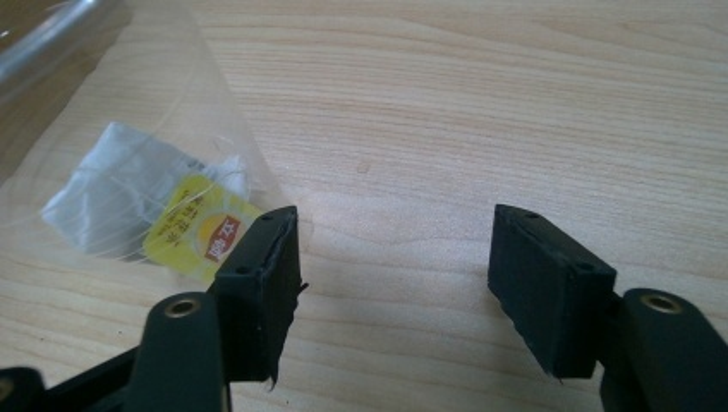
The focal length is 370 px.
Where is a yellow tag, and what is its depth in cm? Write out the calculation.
Position in the image: (198, 229)
Opposite edges: (175, 268), (224, 191)
Apparent span = sqrt((224 - 175)^2 + (268 - 191)^2) = 91 px
Physical span ≈ 2.6 cm
Distance = focal length * physical span / apparent span = 370 * 2.6 / 91 = 10.6 cm
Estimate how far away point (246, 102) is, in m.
0.168
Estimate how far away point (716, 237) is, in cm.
10.9
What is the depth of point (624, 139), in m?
0.128
